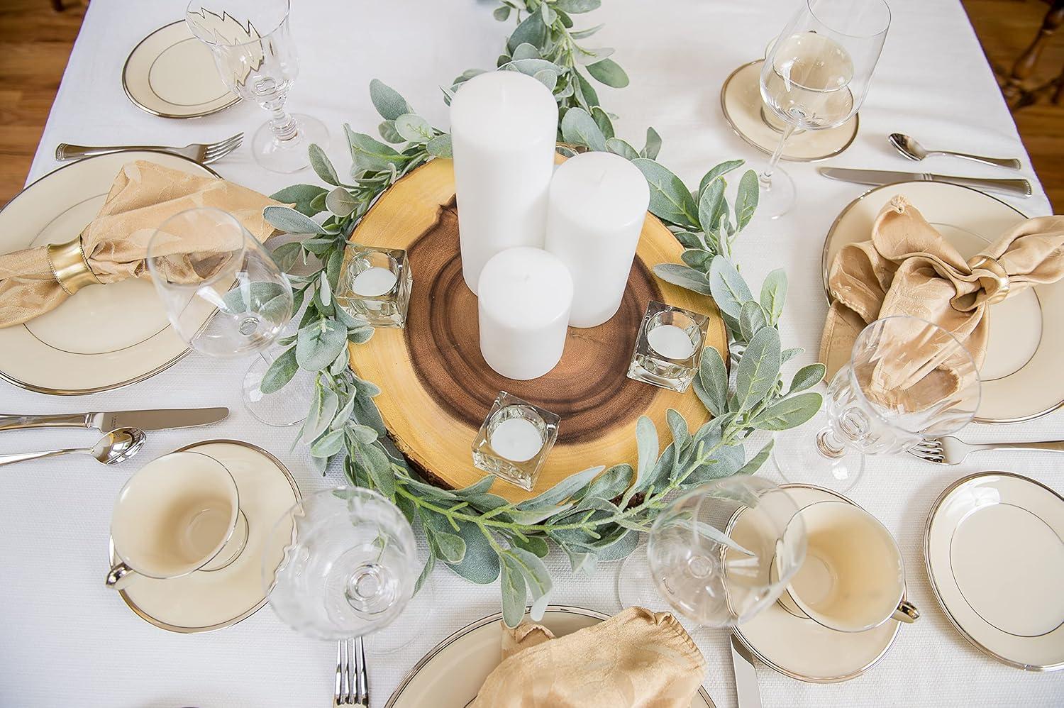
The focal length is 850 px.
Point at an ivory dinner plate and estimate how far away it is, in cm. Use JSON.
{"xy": [480, 659], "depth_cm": 63.2}
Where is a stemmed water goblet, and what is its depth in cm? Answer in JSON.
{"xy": [228, 300], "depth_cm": 66.2}
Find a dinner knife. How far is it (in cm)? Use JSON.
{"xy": [926, 178], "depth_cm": 85.1}
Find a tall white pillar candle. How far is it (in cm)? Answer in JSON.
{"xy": [500, 165], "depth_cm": 60.9}
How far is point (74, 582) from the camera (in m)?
0.670
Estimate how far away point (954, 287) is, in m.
0.732
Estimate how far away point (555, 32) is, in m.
0.877
